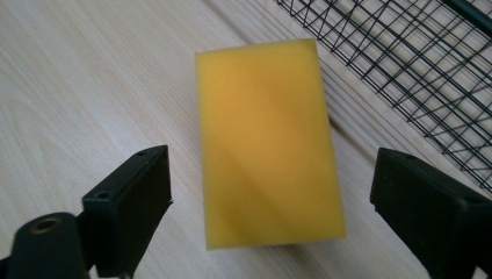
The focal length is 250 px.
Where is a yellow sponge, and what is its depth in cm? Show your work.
Location: (272, 200)
Edges: (256, 45), (276, 243)
Apparent size = sqrt((276 - 256)^2 + (243 - 45)^2) = 199 px
Actual size: about 10.4 cm
Depth = focal length * actual size / apparent size = 250 * 10.4 / 199 = 13.1 cm
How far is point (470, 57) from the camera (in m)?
0.159
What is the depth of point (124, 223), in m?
0.065
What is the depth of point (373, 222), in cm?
14.7
